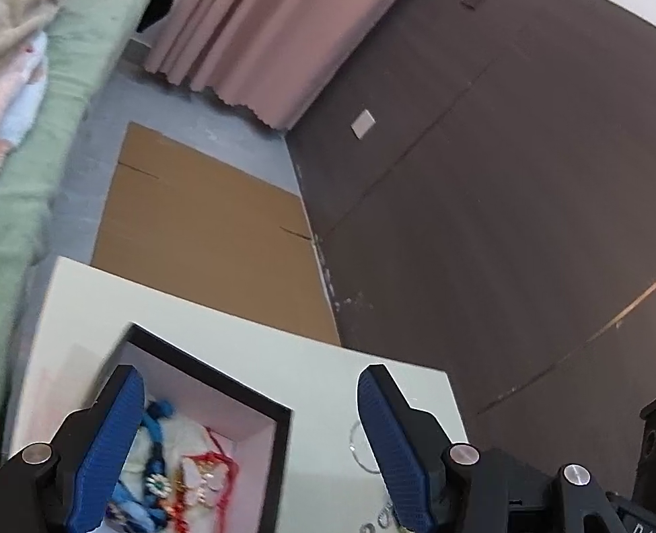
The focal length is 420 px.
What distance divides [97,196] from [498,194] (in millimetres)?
944

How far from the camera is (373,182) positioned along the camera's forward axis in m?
1.253

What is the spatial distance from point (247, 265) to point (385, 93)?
768mm

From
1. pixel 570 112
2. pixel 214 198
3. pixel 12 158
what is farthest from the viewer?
pixel 214 198

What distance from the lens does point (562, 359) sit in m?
0.675

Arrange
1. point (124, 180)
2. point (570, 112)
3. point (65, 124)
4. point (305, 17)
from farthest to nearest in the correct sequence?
point (305, 17) > point (124, 180) > point (570, 112) > point (65, 124)

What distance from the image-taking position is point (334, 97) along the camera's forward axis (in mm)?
1588

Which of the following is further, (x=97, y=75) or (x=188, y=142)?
(x=188, y=142)

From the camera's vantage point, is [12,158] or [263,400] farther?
[12,158]

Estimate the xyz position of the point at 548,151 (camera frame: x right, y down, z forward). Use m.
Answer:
(0.509, -0.251, 0.820)

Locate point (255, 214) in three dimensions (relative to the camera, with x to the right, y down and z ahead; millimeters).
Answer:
(-223, -161, 1263)

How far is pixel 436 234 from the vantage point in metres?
1.010

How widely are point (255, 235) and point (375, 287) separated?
0.379 metres

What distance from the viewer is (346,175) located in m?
1.365

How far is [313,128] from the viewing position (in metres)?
1.638

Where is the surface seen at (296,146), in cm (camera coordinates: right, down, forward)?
(-12.3, -50.5, 169.6)

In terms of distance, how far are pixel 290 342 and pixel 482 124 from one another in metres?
0.886

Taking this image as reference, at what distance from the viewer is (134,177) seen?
39.20 inches

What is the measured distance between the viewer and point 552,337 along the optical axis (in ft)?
2.322

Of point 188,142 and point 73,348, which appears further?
point 188,142

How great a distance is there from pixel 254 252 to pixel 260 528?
39.10 inches

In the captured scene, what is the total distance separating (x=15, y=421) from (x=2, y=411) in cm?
2.2

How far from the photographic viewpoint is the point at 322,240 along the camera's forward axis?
53.59 inches
